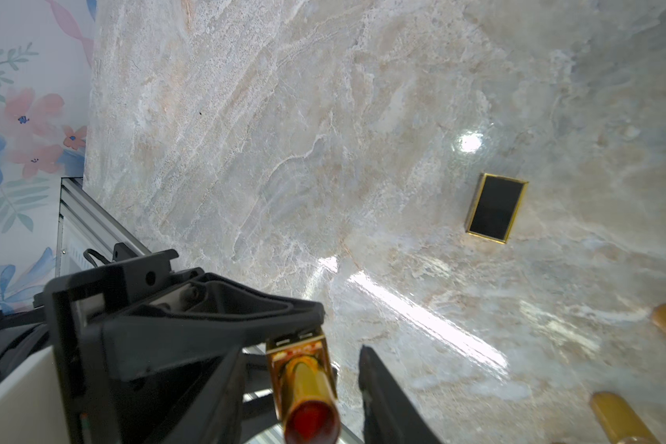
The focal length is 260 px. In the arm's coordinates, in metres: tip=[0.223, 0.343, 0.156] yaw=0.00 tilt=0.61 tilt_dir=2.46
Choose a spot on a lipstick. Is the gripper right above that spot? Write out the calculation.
Lipstick: at (304, 384)
Going straight down, the gripper lands at: (307, 359)
Offset right in the picture ≈ 0.006 m
Offset up in the picture ≈ 0.002 m
Picture right, in the arm's axes = (cos(yaw), sin(yaw)) = (cos(0.00), sin(0.00)) = (1.000, 0.000)
Picture up, in the arm's axes = (-sin(yaw), cos(yaw)) = (0.000, 1.000)
Move = offset right * picture right + offset up * picture up = 0.006 * (1.000, 0.000) + 0.002 * (0.000, 1.000) = (0.006, 0.002) m
Goal = tip + move = (0.223, 0.343) + (0.006, 0.002) = (0.229, 0.345) m
Length of the move = sqrt(0.006^2 + 0.002^2) = 0.006 m
Lined up (within 0.02 m)? 0.006 < 0.02, so yes
